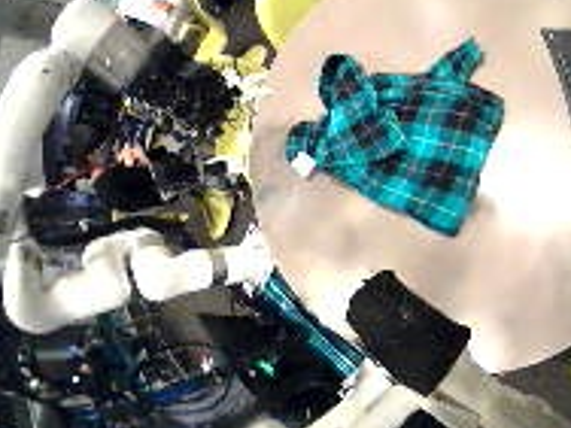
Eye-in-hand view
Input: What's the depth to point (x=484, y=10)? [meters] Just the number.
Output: 0.206
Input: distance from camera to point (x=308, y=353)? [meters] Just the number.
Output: 0.532
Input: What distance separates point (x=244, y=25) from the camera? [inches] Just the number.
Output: 84.5
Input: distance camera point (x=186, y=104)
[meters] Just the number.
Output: 0.266
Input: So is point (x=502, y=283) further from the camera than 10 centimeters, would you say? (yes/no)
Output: yes
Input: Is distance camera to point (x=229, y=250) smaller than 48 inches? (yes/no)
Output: yes
